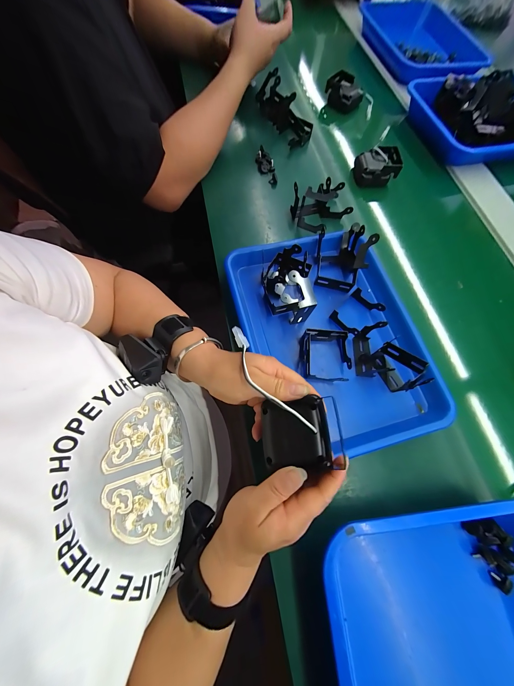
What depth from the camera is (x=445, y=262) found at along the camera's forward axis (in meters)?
0.663

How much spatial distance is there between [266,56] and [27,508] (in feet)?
2.452

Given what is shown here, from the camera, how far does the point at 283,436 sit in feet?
0.751

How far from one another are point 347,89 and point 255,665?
1.739 metres

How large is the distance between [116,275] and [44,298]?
4.99 inches

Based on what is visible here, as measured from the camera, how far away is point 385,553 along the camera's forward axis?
0.271 meters

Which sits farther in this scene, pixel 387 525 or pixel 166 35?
pixel 166 35

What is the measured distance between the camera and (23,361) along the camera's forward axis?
0.513 feet

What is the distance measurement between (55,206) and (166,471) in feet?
2.302

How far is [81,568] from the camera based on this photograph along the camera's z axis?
0.541ft

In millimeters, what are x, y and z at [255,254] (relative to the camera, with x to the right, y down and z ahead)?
(-2, -144, 380)

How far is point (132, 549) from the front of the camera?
0.611 feet

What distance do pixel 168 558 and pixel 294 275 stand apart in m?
0.326

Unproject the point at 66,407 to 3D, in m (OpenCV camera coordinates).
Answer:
(-0.143, 0.048, 0.174)

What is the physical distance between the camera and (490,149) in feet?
1.576

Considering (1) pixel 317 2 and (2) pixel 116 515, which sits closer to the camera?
(2) pixel 116 515

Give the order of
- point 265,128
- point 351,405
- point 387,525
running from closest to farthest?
point 387,525 → point 351,405 → point 265,128

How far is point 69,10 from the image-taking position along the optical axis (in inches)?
12.24

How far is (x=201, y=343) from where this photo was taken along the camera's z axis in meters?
0.261

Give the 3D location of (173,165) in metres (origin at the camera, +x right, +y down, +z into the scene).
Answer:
(-0.135, -0.288, 0.378)

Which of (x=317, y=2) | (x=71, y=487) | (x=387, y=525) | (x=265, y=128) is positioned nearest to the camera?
(x=71, y=487)

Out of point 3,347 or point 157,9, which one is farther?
point 157,9

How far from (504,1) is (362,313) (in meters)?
1.262
